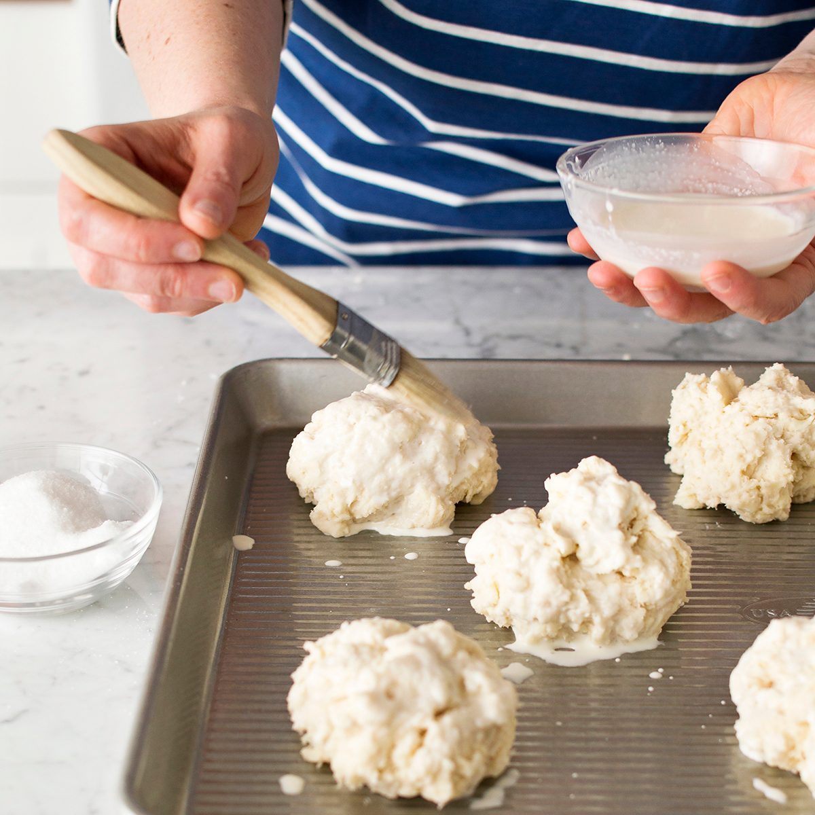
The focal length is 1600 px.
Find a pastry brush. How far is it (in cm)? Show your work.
Pixel: (261, 280)
Edge pixels: (45, 136), (473, 420)
Size in the image = sqrt((473 - 45)^2 + (420 - 136)^2) = 514 px
Physical size: about 19.8 cm
Distance from the camera = focal length * physical size / size in the image = 1600 * 19.8 / 514 = 61.6 cm
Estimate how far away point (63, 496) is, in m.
0.659
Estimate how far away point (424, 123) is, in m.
0.887
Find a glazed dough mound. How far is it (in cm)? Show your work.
Pixel: (403, 708)
Edge pixels: (294, 682), (514, 734)
Size in the image = sqrt((514 - 294)^2 + (734 - 682)^2) = 226 px
Physical size: about 7.9 cm
Distance from the camera = focal length * physical size / size in the image = 1600 * 7.9 / 226 = 55.9 cm
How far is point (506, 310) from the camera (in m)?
0.914
